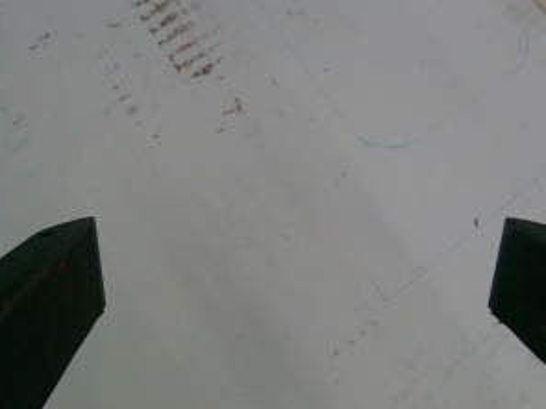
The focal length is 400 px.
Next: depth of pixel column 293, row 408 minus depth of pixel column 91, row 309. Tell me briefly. Approximately 14.2 cm.
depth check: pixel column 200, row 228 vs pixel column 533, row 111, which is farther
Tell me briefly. pixel column 533, row 111
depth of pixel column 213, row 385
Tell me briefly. Maybe 22.3 cm.
